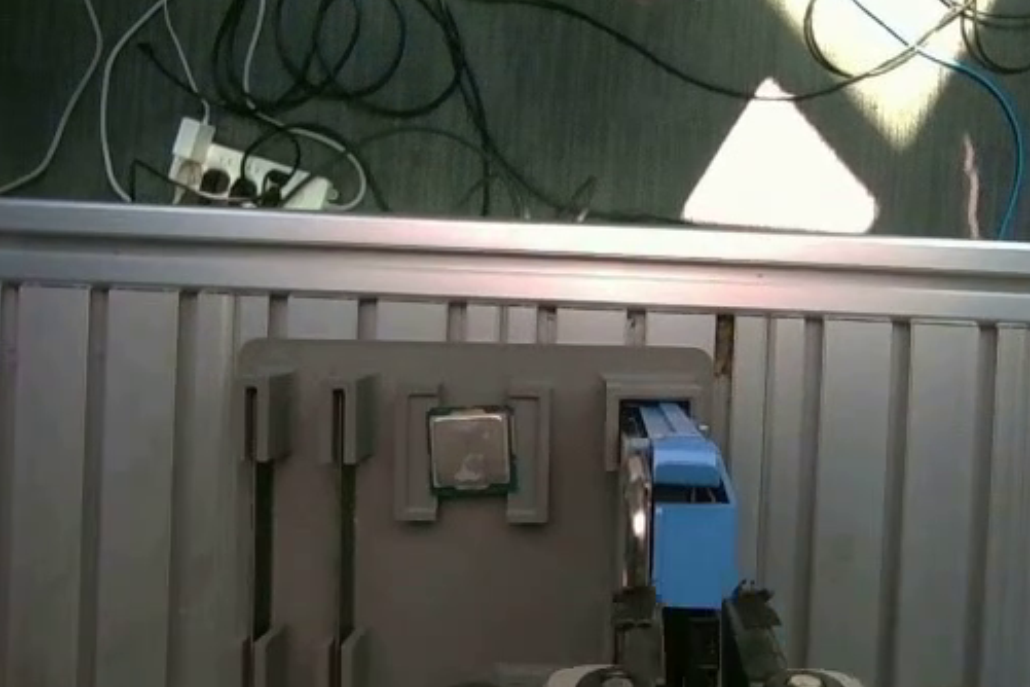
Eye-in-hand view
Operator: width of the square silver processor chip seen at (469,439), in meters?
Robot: 0.035 m
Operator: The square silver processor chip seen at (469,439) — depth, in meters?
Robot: 0.340 m
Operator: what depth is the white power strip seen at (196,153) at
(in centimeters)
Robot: 117.2 cm
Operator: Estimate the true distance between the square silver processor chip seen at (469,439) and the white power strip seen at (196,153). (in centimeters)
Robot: 104.1 cm
